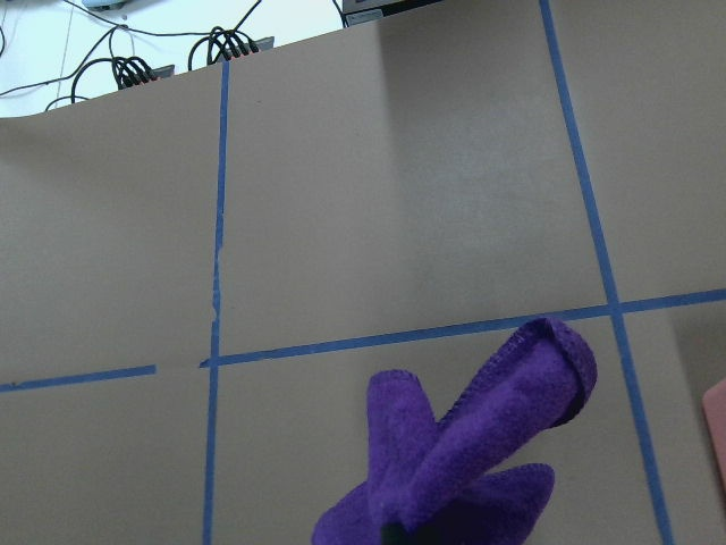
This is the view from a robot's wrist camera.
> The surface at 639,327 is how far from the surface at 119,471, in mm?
531 millimetres
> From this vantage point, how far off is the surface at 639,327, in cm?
46 centimetres
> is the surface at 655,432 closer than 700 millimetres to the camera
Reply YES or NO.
YES
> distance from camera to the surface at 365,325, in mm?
530 millimetres
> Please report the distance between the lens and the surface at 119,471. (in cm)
55 centimetres
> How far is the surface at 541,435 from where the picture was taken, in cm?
46 centimetres
